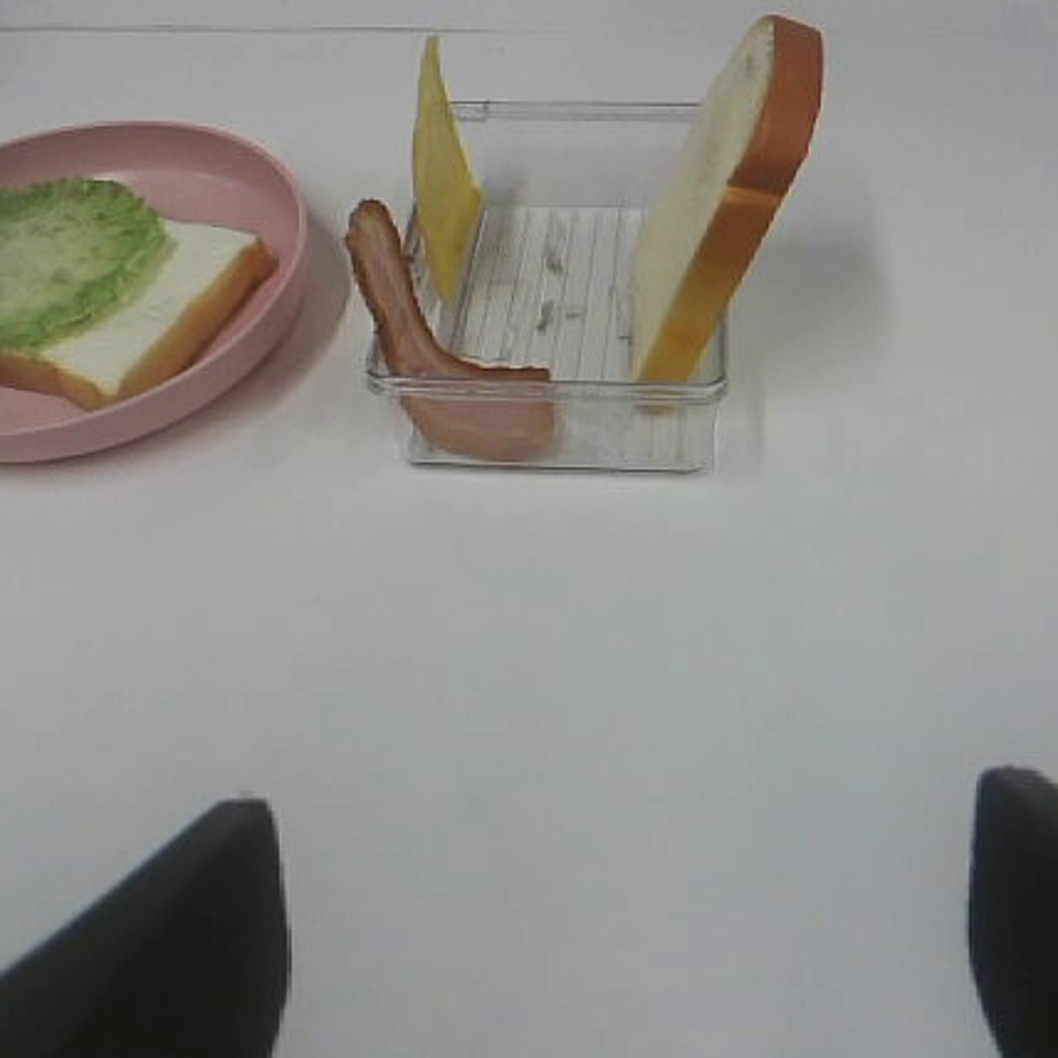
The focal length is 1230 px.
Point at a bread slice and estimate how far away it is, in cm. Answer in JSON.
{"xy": [149, 339], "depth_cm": 49.8}
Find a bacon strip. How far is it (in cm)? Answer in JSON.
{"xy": [495, 431], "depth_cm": 46.6}
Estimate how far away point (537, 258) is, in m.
0.563
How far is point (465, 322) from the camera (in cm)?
53.6
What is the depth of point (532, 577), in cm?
44.6
